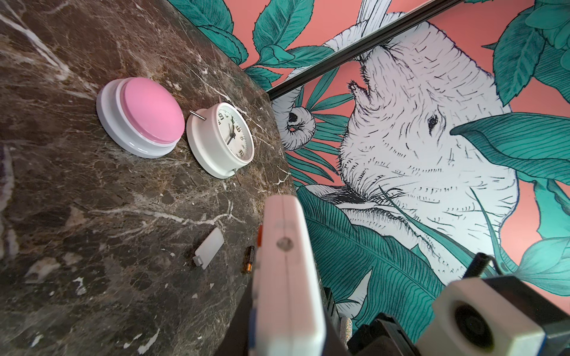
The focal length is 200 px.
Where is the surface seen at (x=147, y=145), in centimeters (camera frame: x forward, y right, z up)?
(21.5, -14.1, 2.6)

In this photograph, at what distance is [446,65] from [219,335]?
852 mm

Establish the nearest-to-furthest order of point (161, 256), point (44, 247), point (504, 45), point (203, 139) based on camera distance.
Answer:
point (44, 247) → point (161, 256) → point (203, 139) → point (504, 45)

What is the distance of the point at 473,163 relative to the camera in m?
0.579

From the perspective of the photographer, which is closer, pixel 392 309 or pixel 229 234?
pixel 229 234

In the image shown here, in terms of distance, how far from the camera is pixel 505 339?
0.096 meters

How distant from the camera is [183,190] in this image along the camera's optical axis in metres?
0.266

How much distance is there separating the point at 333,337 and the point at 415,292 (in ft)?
2.512

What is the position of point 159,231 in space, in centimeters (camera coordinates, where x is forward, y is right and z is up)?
(22.0, -13.1, -6.1)

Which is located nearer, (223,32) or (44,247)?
(44,247)

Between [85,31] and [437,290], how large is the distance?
3.017ft

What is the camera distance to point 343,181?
71.5 cm

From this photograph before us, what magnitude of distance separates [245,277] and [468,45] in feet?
2.781

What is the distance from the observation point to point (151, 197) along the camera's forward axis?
8.76 inches

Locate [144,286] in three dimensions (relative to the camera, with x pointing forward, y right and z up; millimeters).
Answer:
(190, -128, -102)

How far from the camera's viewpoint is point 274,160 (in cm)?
60.4

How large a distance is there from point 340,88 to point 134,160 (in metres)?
0.699

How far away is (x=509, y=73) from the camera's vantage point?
0.556 meters

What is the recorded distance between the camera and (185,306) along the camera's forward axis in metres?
0.221

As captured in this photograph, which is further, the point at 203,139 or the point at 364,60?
the point at 364,60

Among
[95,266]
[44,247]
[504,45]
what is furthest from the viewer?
[504,45]

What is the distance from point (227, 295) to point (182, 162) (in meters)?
0.184

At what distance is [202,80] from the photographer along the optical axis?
384 mm
